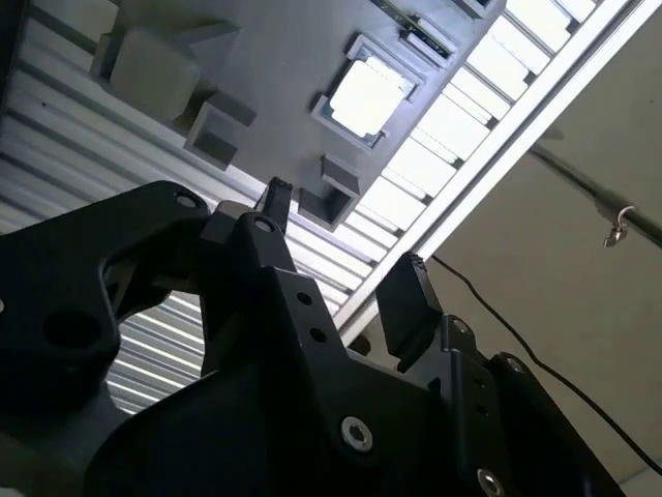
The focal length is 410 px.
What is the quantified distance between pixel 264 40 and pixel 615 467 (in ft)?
8.88

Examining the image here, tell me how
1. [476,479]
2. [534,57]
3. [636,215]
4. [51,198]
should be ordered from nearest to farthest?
[476,479], [534,57], [51,198], [636,215]

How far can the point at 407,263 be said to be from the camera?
0.15 metres

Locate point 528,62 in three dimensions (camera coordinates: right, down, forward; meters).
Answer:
(0.146, -0.136, 0.298)

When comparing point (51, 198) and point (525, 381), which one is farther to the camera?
point (51, 198)

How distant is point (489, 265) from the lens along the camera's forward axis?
4.518ft

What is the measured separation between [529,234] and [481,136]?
111.7cm

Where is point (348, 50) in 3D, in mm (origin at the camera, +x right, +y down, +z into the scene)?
(13, -139, 286)

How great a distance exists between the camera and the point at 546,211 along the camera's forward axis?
4.170ft

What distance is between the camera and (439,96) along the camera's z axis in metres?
0.31

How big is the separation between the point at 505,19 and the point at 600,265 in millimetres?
1376

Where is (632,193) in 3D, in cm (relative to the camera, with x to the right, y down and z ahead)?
(93.3, -16.9, 124.9)

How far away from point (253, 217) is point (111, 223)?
0.03 meters

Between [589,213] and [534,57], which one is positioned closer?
[534,57]

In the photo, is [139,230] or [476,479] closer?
[476,479]

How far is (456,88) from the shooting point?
1.008ft

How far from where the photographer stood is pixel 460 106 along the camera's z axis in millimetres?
315

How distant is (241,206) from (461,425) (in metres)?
0.08

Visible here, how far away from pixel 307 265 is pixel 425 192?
12.7 centimetres

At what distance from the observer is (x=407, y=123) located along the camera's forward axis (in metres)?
0.31

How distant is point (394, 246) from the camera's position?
1.244ft

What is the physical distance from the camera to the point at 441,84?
298 millimetres

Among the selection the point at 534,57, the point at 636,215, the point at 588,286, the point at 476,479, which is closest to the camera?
the point at 476,479
